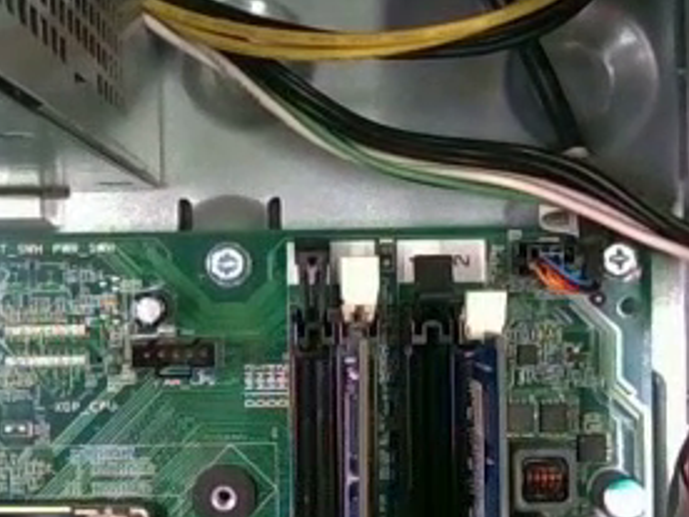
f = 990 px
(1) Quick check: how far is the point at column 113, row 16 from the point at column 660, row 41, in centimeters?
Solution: 10.8
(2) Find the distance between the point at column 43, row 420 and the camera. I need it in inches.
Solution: 7.1
